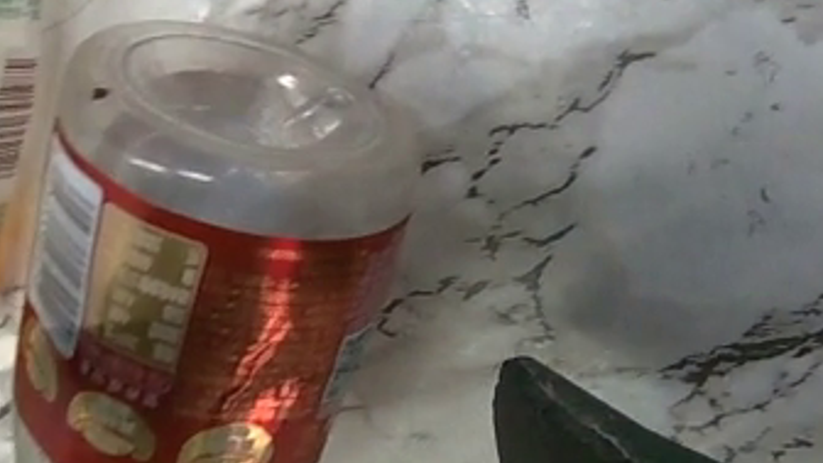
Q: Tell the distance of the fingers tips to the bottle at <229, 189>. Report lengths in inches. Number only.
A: 1.5
